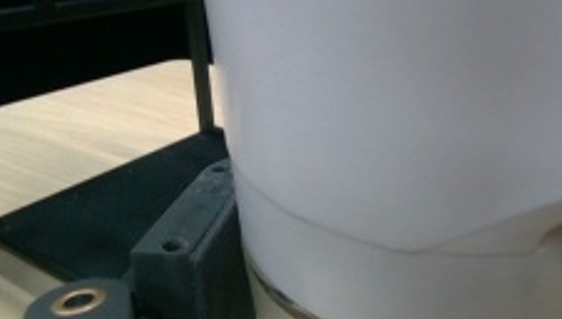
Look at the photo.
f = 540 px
What depth does the camera see the white lid @ (473, 41) at? A rough figure will do.

44 mm

In this image, which is closer: the point at (530, 140) or the point at (185, 270)?

The point at (530, 140)

is the point at (113, 290) nearer to camera compared to the point at (463, 58)

Nope

